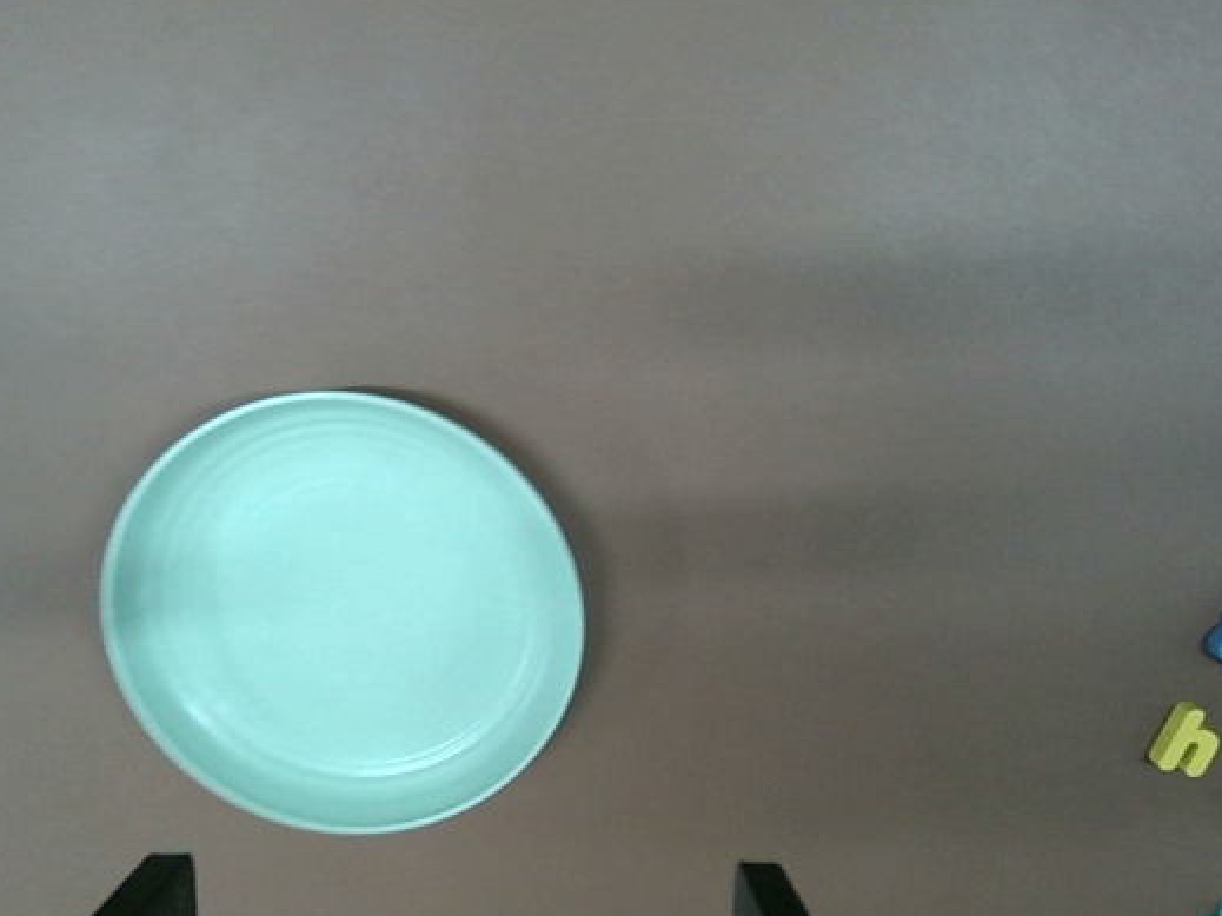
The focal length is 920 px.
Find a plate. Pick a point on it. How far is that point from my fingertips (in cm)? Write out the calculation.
Where the fingertips would meet: at (467, 906), depth ≈ 16.4 cm
Plate: at (342, 620), depth ≈ 40.5 cm
Ahead = object depth − fingertip depth = 40.5 − 16.4 = 24.1 cm
Right of the fingertips ≈ -7.1 cm
Down from the fingertips ≈ -3.6 cm
Straight-line distance = √(ahead² + right² + down²) = √(24.1² + (-7.1)² + (-3.6)²) = 25.4 cm
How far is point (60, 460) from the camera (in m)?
0.383
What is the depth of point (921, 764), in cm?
43.6
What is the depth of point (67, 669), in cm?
41.6
